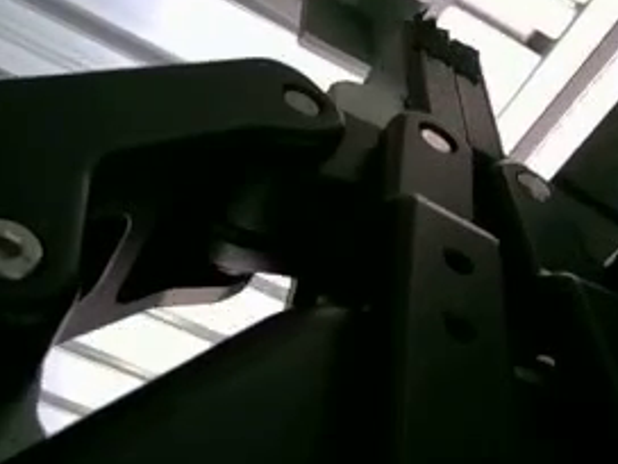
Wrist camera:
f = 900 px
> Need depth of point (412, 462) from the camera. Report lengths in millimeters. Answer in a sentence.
Point (412, 462) sits 69 millimeters from the camera.
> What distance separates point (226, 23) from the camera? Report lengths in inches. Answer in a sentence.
Point (226, 23) sits 12.9 inches from the camera.
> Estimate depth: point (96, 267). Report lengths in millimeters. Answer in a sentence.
In this image, the depth of point (96, 267) is roughly 103 millimeters.
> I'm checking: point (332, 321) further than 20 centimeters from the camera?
No.
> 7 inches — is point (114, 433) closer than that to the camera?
Yes.
